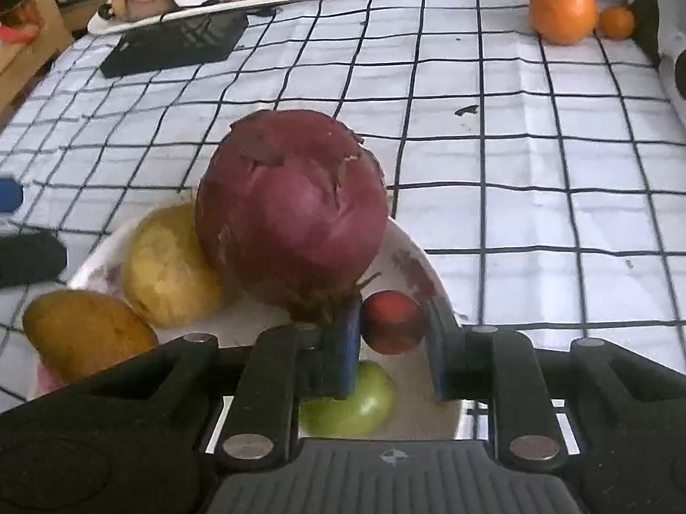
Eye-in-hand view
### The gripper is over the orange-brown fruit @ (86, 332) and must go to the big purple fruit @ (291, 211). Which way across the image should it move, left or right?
right

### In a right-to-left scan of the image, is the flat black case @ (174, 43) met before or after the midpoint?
after

